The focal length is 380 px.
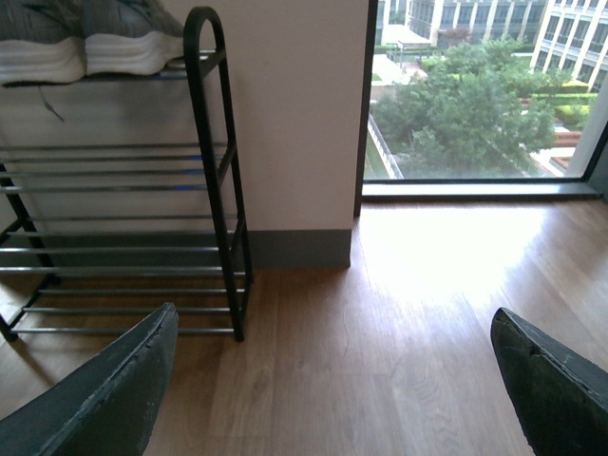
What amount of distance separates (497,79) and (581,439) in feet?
4.022

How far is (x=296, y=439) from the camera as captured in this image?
579 millimetres

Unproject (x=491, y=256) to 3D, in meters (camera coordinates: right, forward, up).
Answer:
(0.473, 0.951, -0.062)

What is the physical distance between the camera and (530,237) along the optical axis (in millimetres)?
1016

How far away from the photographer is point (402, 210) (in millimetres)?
1142

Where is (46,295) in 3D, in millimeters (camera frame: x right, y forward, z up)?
(-582, 844, -143)

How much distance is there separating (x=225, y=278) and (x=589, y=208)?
113.2 cm

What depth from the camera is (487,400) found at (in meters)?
0.628

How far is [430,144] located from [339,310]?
66.2cm

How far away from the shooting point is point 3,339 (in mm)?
739

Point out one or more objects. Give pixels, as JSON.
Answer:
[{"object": "window", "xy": [474, 94]}]

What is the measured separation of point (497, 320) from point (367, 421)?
579 mm

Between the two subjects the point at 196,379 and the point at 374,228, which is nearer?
the point at 196,379

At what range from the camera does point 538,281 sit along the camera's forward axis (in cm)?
87.7

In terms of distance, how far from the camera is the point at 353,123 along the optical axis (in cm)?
70.2

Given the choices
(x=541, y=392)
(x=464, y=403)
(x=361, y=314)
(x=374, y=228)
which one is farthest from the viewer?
(x=374, y=228)

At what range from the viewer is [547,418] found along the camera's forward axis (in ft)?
0.259

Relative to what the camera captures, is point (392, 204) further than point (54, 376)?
Yes
